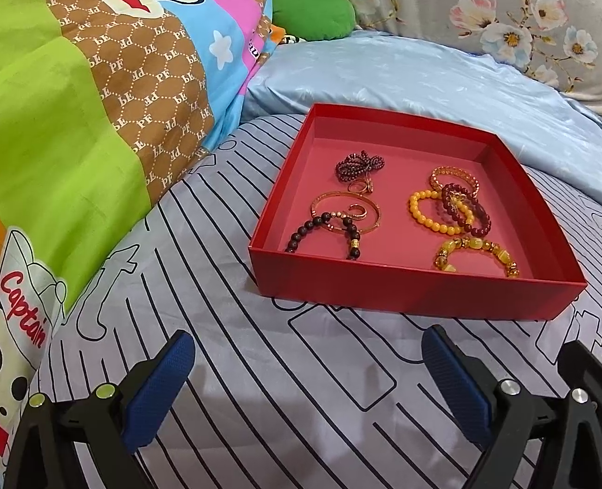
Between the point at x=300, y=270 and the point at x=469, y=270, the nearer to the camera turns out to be the point at x=300, y=270.
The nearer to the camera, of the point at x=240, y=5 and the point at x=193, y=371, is the point at x=193, y=371.
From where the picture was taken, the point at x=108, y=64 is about 7.5 inches away.
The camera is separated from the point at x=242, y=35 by 14.4 inches.
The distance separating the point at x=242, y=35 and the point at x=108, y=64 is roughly 10.0 inches.
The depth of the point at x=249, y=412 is 5.5 inches.
